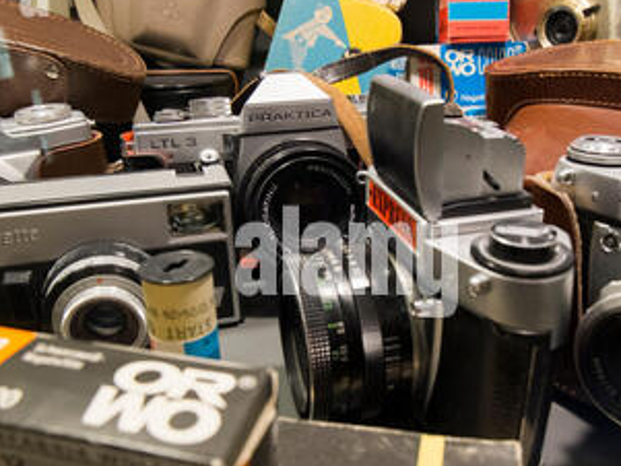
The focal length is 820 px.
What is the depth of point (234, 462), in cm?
21.5
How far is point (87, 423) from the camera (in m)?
0.224
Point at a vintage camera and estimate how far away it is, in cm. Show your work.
Pixel: (434, 287)
Edges: (421, 427), (442, 102)
Size in pixels = sqrt((442 - 421)^2 + (427 - 102)^2) = 326 px
Real size ≈ 12.0 cm
Distance = focal length * real size / size in pixels = 820 * 12.0 / 326 = 30.2 cm
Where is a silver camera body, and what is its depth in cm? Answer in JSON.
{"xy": [85, 248], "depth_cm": 34.6}
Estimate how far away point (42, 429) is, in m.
0.222
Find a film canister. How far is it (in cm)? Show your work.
Pixel: (180, 304)
Edges: (170, 252), (192, 353)
Size in pixels = sqrt((192 - 170)^2 + (353 - 252)^2) = 103 px
Real size ≈ 3.6 cm
Distance = focal length * real size / size in pixels = 820 * 3.6 / 103 = 28.7 cm
